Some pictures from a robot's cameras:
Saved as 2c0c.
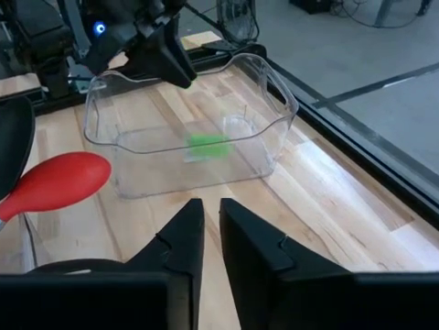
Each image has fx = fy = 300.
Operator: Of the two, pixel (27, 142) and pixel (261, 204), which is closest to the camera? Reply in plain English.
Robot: Pixel (27, 142), it seems.
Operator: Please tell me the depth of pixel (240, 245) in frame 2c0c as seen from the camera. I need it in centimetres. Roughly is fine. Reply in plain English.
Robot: Pixel (240, 245) in frame 2c0c sits about 9 cm away.
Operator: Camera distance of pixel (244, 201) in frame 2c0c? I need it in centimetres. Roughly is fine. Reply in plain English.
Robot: Its depth is about 39 cm.
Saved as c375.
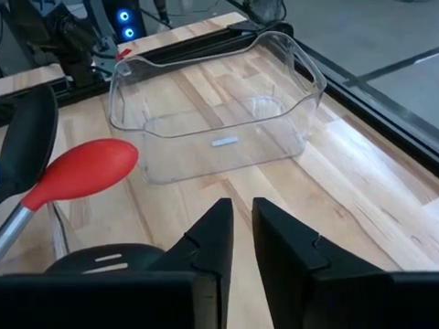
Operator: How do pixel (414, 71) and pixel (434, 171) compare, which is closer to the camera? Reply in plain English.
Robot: It's pixel (434, 171).
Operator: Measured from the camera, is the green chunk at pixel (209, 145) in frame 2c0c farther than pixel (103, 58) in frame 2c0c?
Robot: yes
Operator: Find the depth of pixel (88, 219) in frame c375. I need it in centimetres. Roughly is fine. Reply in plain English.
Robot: Roughly 37 cm from the viewpoint.
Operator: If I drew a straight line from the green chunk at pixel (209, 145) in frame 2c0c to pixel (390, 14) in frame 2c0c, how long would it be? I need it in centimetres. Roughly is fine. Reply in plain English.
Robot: roughly 361 cm
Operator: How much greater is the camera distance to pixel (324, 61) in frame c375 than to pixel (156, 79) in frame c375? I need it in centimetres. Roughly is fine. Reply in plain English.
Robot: Roughly 160 cm.
